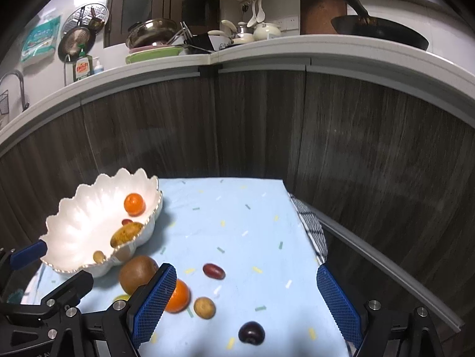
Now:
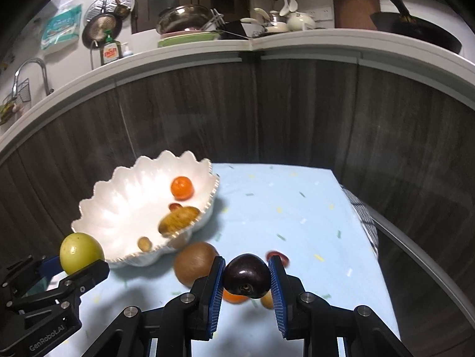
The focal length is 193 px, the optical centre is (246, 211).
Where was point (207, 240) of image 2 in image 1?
[151, 253]
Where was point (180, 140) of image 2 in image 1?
[140, 157]
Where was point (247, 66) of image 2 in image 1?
[206, 80]
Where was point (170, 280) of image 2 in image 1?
[119, 291]
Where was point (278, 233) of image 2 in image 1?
[218, 246]
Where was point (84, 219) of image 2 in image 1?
[49, 234]
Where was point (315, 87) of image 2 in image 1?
[266, 98]
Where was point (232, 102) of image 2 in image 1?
[190, 117]
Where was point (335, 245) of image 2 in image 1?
[275, 256]
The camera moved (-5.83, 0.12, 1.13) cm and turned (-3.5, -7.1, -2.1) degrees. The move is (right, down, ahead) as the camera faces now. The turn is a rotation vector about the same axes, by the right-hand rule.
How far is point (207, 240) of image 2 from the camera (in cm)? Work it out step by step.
In image 1: (151, 253)
Lens distortion: too large to triangulate
Depth: about 29.9 cm
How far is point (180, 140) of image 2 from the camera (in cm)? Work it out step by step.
In image 1: (140, 157)
Lens distortion: too large to triangulate
Depth: about 56.3 cm
